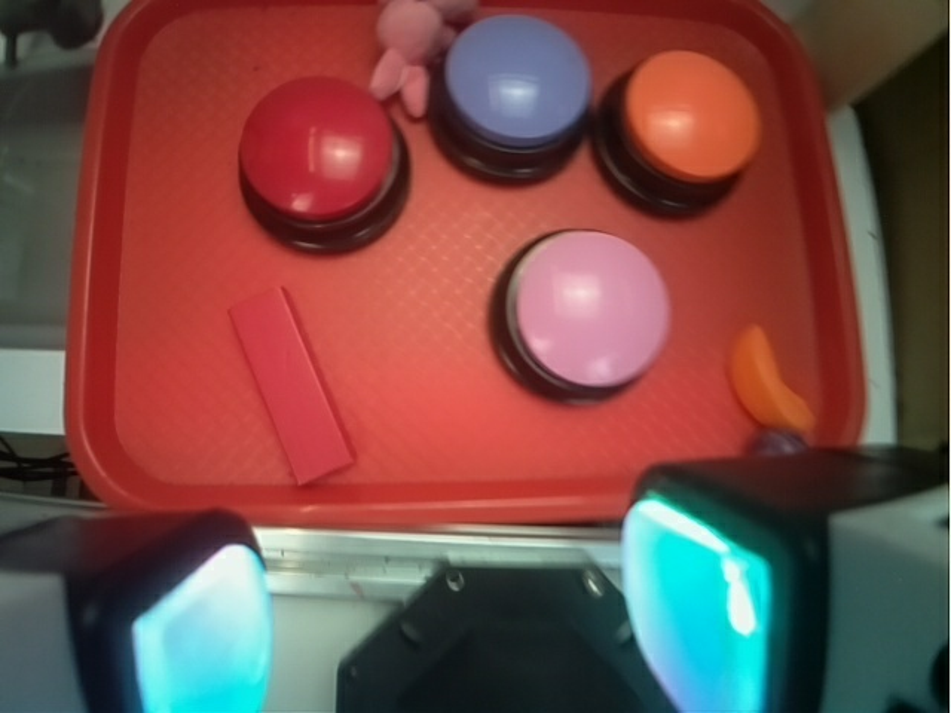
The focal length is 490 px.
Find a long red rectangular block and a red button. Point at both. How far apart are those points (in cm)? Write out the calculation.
Long red rectangular block: pixel (290, 385), depth ≈ 24.2 cm
Red button: pixel (321, 153), depth ≈ 22.9 cm
Gap across the image ≈ 11.2 cm
Depth gap = 24.2 − 22.9 = 1.3 cm
Straight-line distance = √(gap across the image² + depth gap²) = √(11.2² + 1.3²) = 11.3 cm
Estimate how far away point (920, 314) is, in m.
0.275
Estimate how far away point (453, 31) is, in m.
0.264
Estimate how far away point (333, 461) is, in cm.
23.8
